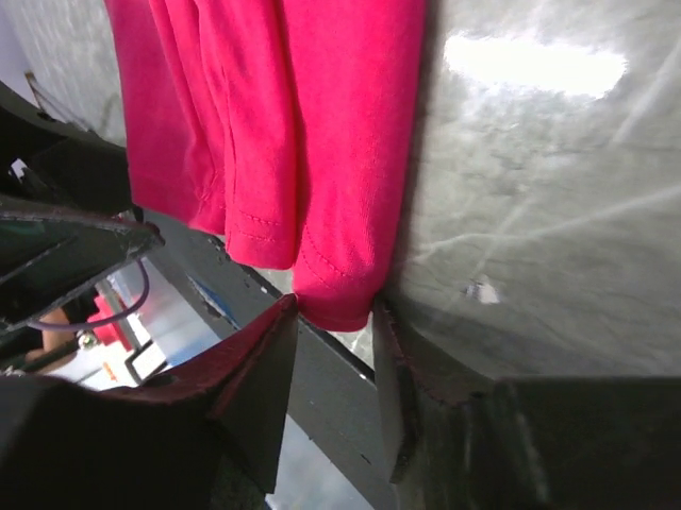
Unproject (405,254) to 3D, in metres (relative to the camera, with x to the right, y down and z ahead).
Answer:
(0.017, 0.000, 0.127)

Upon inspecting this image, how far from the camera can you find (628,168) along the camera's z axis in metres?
0.07

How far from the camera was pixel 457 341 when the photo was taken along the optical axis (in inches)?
5.01

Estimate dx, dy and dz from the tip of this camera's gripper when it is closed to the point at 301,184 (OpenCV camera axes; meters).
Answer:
(-0.010, -0.041, -0.011)

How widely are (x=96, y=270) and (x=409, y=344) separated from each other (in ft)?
0.57

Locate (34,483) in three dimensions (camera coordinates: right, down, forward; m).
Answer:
(-0.024, 0.017, 0.031)

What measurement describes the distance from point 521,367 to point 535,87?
0.07 metres

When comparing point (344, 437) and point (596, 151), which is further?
point (344, 437)

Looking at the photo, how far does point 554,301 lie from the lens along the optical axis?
94mm

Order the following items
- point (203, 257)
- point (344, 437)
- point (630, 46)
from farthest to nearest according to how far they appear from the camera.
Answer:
point (203, 257) > point (344, 437) > point (630, 46)

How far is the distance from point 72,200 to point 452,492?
27.8cm

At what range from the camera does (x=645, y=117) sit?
0.218 feet

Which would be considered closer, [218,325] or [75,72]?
[218,325]

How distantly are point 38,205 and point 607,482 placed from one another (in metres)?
0.22

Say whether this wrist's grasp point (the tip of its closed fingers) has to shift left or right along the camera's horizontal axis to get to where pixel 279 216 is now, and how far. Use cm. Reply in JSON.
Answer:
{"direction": "left", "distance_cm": 1.8}

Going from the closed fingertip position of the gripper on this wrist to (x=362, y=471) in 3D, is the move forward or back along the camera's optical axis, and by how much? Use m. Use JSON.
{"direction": "forward", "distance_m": 0.086}

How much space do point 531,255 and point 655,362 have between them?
3.2 centimetres

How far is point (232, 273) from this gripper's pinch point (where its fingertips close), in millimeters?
134

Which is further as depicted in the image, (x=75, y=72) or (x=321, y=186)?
(x=75, y=72)

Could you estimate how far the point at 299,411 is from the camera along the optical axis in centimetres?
27.5

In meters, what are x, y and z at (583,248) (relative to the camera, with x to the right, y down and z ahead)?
(0.047, -0.001, 0.084)

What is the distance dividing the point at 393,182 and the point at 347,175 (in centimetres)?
1.3

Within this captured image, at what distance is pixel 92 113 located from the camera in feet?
1.25

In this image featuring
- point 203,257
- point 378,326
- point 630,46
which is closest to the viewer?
point 630,46

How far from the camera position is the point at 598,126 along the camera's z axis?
0.236 ft

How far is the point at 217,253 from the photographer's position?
0.27 m

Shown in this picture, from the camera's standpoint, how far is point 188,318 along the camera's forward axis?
434mm
